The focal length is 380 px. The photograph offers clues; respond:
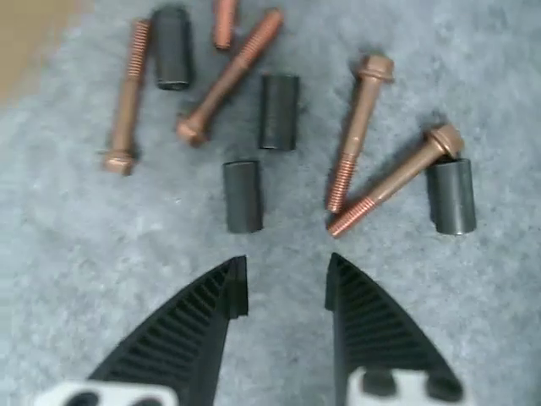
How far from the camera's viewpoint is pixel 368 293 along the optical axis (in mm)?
110

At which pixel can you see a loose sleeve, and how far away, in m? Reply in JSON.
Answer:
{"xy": [243, 197], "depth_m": 0.184}

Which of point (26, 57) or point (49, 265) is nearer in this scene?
point (26, 57)

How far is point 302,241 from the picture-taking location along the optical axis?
0.199 metres

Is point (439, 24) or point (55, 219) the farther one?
point (55, 219)

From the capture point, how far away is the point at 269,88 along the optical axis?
0.576ft

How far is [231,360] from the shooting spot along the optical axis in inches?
8.30

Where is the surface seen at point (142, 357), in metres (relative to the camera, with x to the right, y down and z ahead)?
(-0.028, 0.033, 0.084)

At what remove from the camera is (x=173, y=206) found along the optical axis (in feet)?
0.658

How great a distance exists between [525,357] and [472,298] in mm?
44

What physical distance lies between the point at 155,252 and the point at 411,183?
0.138m

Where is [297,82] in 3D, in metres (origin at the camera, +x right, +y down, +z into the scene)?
(0.013, -0.057, 0.178)

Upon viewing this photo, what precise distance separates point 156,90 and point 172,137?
25mm

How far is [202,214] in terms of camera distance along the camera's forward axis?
20.0cm

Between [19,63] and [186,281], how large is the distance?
0.135 meters

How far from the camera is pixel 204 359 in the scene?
0.089m

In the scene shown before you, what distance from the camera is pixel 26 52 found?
0.597 ft

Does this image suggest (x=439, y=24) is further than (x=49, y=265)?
No

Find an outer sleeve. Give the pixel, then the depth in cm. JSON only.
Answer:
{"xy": [452, 194], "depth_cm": 17.7}
